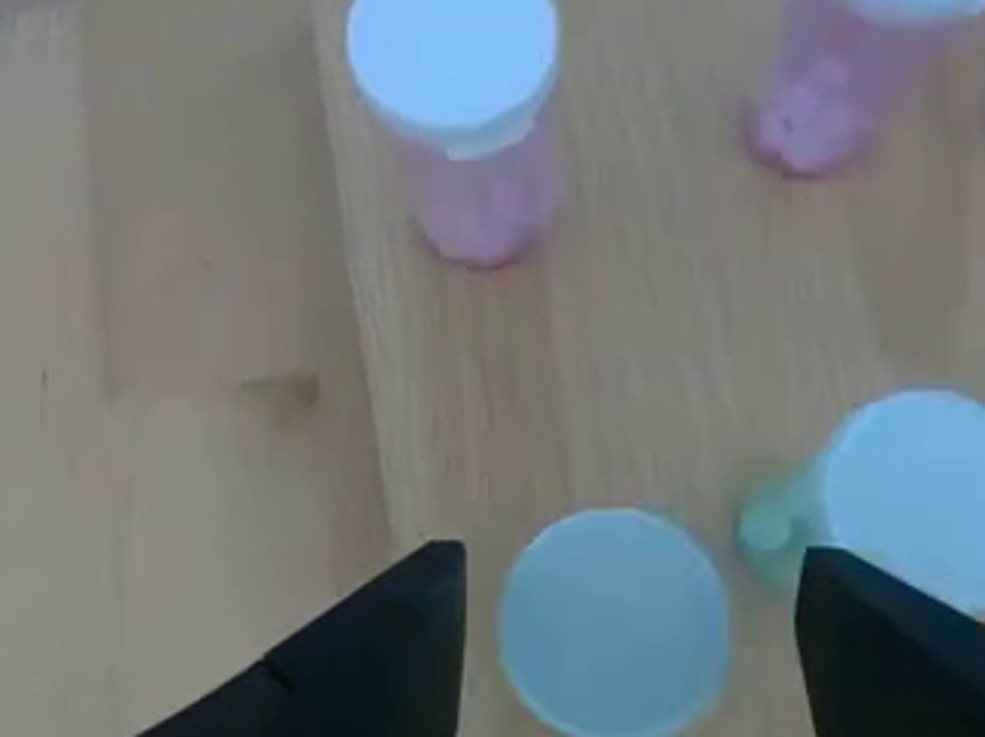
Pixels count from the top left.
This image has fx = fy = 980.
Q: Must the end effector translate rightward to align with the bottle at (456, 19)?
A: no
Q: how to center the jaws on the pale round cap at (616, 644)? left or right, up or down, how much
Report lengths in m.
A: 0.002 left; 0.007 down
Q: Still short of the bottle at (456, 19) after the jaws advance 0.06 m straight ahead?
A: no
Q: Using the camera on the wrist, should the hand be nudged up or down to point right at the bottle at (456, 19)?
A: up
